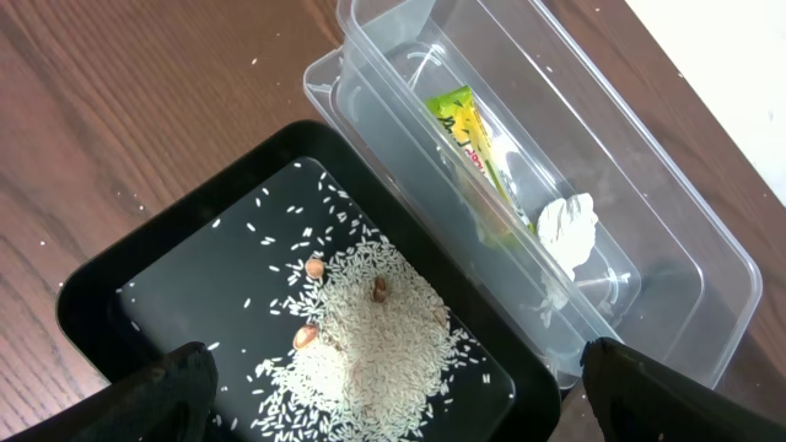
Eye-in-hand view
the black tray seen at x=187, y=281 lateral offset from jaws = Left 13.8 centimeters
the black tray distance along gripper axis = 14.6 centimeters
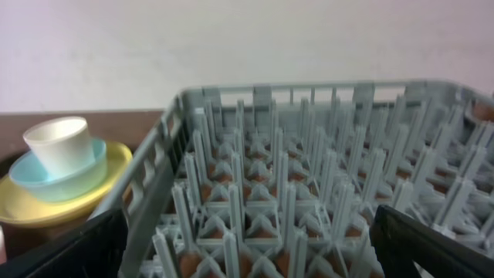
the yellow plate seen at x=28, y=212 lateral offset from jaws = Left 28.9 centimeters
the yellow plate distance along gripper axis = 18.5 centimeters
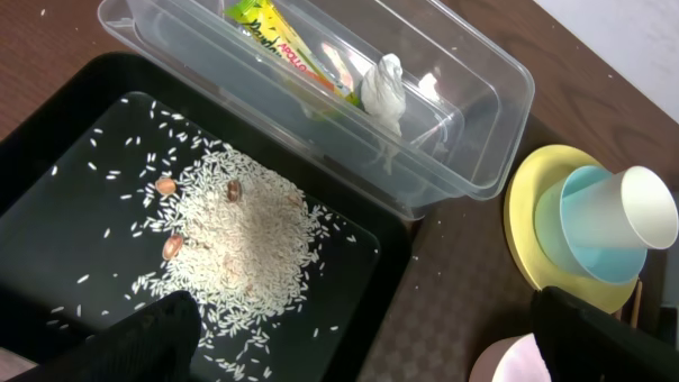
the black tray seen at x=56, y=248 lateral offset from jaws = Left 20.7 centimeters
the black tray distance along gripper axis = 12.8 centimeters
